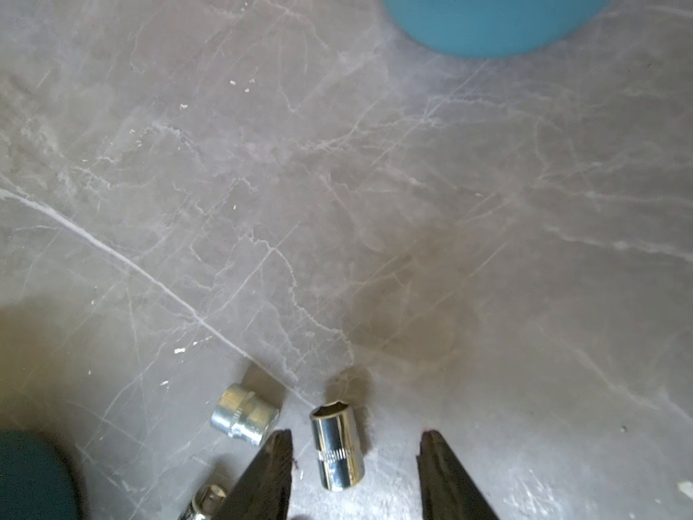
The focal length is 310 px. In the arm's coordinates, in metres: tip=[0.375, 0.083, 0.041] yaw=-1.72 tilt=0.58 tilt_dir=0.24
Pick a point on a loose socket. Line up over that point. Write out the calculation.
Loose socket: pixel (336, 466)
Going straight down, the gripper lands at: (366, 408)
Gap right in the image ≈ -0.009 m
Gap up in the image ≈ -0.016 m
Image right, in the arm's axes = (cos(yaw), sin(yaw)) = (cos(-1.72), sin(-1.72)) = (-0.149, -0.989)
Image up, in the arm's axes = (-sin(yaw), cos(yaw)) = (0.989, -0.149)
Move = gap right × image right + gap up × image up = -0.009 × (-0.149, -0.989) + (-0.016) × (0.989, -0.149) = (-0.014, 0.011) m
Goal = tip + move = (0.375, 0.083) + (-0.014, 0.011) = (0.361, 0.094) m
Distance to move = √((-0.014)² + 0.011²) = 0.018 m
Lined up to begin with (within 0.02 m)? 0.018 < 0.02, so yes
